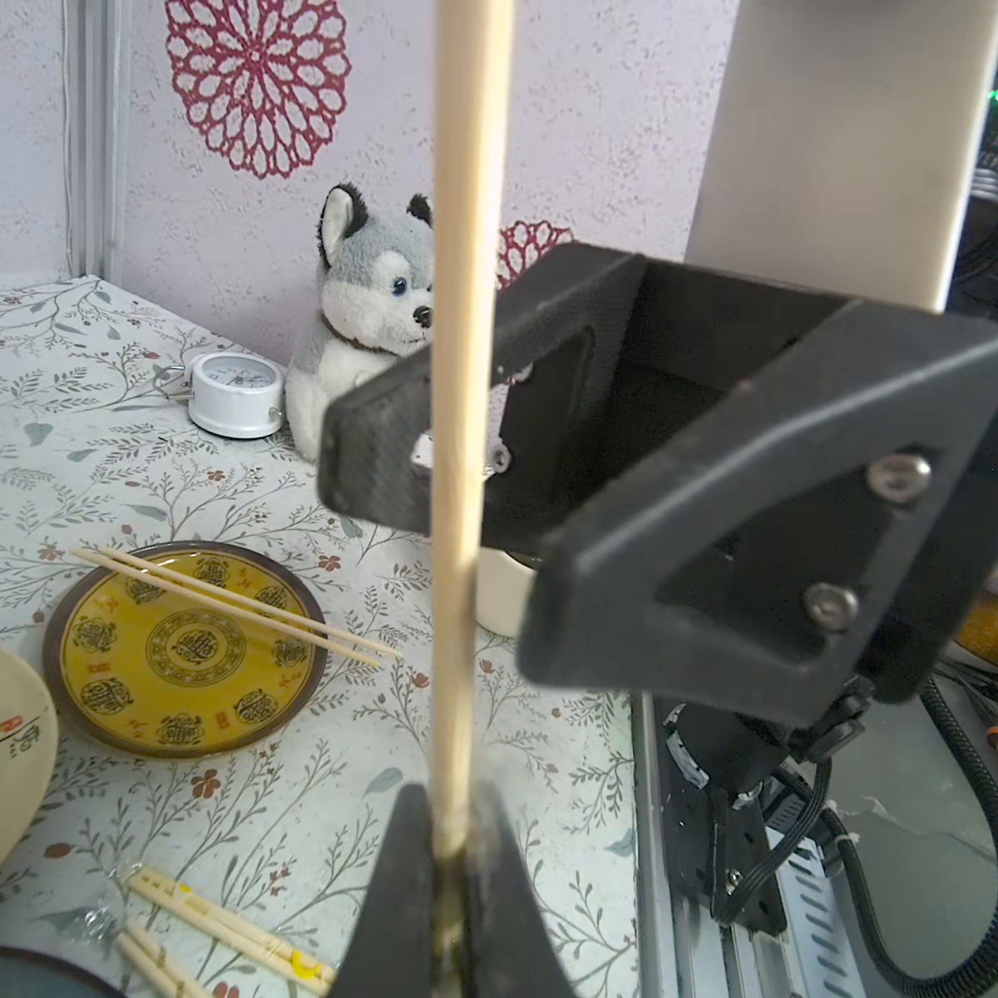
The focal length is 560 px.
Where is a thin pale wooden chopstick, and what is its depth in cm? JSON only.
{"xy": [130, 559], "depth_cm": 35.9}
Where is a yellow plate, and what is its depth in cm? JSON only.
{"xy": [180, 680], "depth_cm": 32.3}
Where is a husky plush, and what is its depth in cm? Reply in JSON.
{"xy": [375, 275], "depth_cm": 46.3}
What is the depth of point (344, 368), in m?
0.517
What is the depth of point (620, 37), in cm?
49.2
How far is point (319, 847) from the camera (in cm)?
27.8
